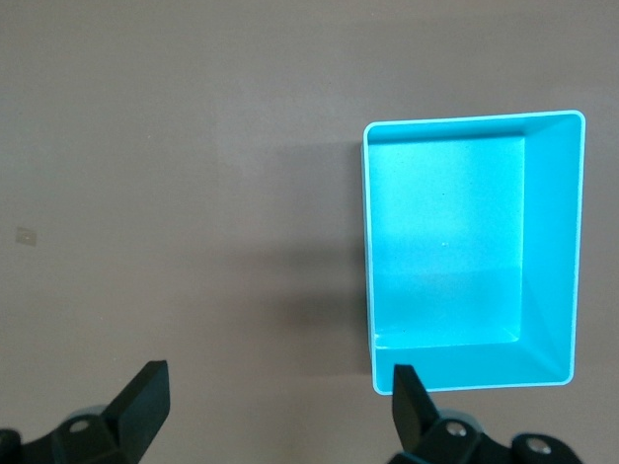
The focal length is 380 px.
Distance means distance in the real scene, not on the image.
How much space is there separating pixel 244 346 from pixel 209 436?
157 millimetres

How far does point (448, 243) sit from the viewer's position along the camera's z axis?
52.9cm

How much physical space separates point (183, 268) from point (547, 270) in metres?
0.48

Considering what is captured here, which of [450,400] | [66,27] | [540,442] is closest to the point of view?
[540,442]

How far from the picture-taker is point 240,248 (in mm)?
531

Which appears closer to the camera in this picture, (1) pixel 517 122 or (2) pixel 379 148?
(1) pixel 517 122

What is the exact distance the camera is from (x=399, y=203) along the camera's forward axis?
1.713ft

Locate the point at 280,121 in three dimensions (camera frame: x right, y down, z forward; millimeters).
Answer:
(-38, -146, 507)

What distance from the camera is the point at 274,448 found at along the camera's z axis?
573 mm

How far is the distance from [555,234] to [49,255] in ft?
2.19

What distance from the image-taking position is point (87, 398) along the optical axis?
564 millimetres

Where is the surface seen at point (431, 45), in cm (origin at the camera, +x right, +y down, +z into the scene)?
(15.8, -24.1, 49.3)

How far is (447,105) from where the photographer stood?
0.50 meters

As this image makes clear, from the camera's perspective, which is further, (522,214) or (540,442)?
(522,214)

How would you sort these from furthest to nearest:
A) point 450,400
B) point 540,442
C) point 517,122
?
point 450,400 > point 517,122 > point 540,442

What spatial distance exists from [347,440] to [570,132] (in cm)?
50.8

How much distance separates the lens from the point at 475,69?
496 mm

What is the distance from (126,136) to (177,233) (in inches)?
5.72

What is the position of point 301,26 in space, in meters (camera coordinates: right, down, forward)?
(-0.010, -0.265, 0.491)

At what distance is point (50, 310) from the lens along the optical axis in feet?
1.79

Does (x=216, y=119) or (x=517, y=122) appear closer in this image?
(x=517, y=122)

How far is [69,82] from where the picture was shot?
50.2 centimetres

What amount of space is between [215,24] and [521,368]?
591 mm
